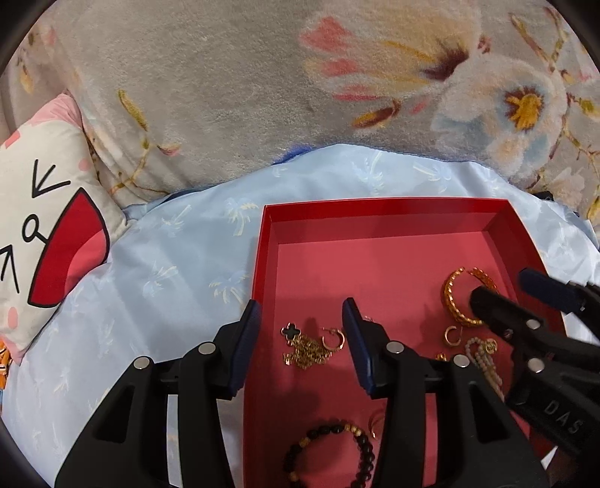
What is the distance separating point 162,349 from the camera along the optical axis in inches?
6.38

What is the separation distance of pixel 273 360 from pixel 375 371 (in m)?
0.101

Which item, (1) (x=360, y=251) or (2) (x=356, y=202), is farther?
(1) (x=360, y=251)

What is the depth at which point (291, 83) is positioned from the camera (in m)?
0.190

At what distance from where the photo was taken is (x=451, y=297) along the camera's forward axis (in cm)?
15.6

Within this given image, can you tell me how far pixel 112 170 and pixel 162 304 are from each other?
11.47 inches

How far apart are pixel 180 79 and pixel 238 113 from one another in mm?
82

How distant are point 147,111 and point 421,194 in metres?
0.340

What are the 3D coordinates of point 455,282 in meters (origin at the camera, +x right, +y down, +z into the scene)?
(0.137, 0.035, 0.168)

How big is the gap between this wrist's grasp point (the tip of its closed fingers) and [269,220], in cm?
7.9

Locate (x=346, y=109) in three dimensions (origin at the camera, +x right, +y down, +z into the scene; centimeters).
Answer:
(4.8, -14.0, 20.8)

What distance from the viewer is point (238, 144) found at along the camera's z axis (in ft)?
0.837

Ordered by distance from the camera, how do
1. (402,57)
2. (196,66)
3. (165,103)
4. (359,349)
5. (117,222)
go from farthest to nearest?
(117,222) > (165,103) > (196,66) > (402,57) > (359,349)

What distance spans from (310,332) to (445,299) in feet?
0.379

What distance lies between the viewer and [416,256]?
0.190 metres

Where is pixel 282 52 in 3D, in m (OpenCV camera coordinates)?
(-0.017, -0.178, 0.160)

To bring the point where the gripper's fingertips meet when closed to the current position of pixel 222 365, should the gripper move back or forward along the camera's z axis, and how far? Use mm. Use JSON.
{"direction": "back", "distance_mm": 59}

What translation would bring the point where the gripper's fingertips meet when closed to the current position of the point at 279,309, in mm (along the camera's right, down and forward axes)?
(-16, 17, 45)

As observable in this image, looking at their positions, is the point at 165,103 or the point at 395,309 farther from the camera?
the point at 165,103

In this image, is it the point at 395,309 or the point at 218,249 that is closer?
the point at 395,309

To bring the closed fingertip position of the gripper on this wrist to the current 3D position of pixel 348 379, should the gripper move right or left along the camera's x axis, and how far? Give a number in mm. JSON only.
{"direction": "right", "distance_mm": 34}

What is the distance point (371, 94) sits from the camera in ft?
0.614

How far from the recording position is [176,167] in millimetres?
278

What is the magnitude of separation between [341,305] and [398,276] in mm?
56

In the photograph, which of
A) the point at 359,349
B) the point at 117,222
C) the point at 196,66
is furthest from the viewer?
the point at 117,222

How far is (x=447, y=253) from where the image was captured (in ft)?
0.614

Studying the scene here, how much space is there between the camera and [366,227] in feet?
0.643
